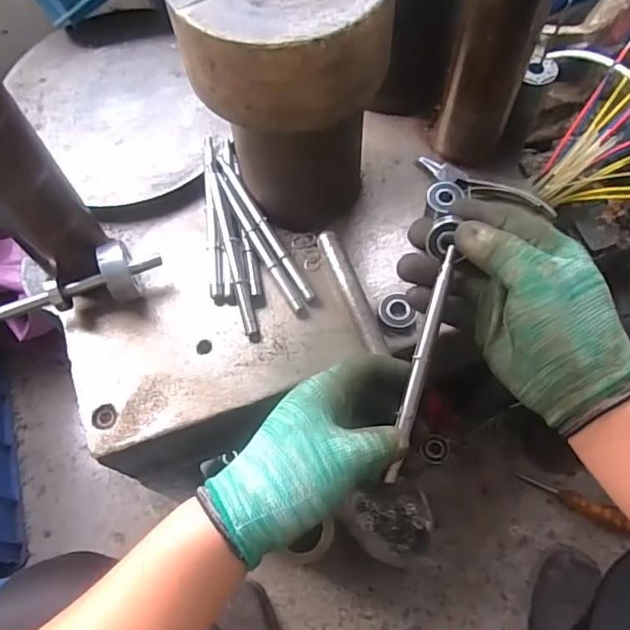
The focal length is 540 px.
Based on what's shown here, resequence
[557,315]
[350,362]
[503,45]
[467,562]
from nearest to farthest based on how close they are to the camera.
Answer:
[557,315] < [350,362] < [503,45] < [467,562]

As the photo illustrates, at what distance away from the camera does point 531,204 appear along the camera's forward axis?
52.1 centimetres

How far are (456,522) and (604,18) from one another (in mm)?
674

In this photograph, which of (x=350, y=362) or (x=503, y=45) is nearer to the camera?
(x=350, y=362)

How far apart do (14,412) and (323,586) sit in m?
0.58

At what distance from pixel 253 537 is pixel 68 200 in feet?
1.00

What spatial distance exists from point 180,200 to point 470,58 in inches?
11.25

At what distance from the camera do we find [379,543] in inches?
28.99

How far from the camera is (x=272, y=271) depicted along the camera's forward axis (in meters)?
0.49

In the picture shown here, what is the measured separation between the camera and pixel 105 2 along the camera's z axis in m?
0.60

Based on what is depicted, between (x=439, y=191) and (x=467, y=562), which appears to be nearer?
(x=439, y=191)

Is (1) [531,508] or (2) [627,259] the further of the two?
(1) [531,508]

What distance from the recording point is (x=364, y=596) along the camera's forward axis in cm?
76.9

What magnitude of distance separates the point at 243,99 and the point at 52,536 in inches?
30.02

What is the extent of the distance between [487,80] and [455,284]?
0.666 ft

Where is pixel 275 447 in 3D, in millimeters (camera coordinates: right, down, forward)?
(-23, 79, 315)

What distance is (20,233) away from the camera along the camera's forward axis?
1.401ft

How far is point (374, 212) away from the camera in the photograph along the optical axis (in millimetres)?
535

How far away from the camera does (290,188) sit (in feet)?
1.58

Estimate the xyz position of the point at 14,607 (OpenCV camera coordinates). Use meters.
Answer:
(-0.217, 0.212, 0.376)

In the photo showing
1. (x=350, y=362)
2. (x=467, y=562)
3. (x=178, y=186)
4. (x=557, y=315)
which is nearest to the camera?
(x=557, y=315)

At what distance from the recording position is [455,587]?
76.9 centimetres

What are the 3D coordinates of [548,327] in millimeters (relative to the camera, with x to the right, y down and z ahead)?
(135, 8, 314)
